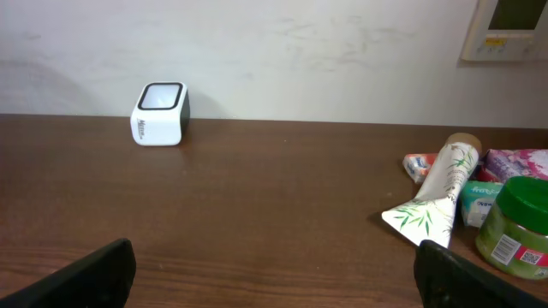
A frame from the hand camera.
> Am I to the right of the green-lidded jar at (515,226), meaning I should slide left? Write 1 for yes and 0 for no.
0
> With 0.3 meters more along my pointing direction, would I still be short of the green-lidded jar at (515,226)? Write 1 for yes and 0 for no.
0
